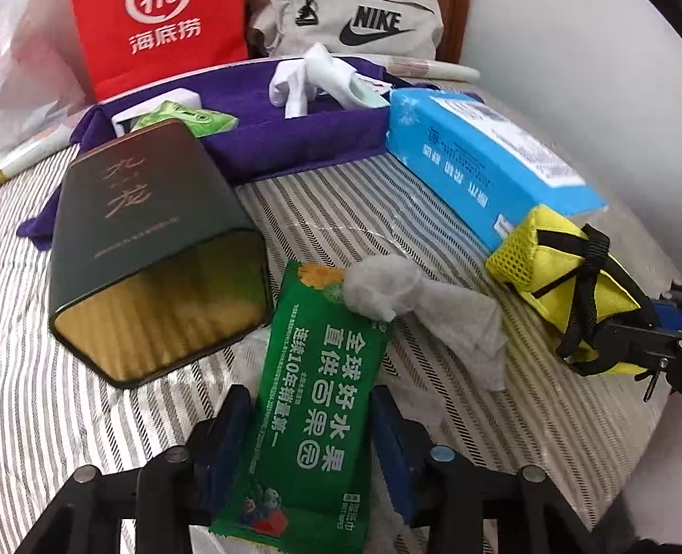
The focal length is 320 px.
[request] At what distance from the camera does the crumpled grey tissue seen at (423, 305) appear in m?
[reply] 0.142 m.
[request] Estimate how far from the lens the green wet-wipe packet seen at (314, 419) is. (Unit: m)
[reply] It's about 0.105 m away.
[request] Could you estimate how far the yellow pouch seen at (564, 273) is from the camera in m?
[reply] Roughly 0.129 m.
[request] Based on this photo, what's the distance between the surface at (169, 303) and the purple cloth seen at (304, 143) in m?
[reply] approx 0.156 m
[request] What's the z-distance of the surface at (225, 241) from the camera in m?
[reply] The depth is 0.094 m.
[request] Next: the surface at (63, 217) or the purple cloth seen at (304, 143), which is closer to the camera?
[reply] Looks like the surface at (63, 217).
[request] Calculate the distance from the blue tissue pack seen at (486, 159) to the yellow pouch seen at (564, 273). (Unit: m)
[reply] Best guess: 0.078 m.
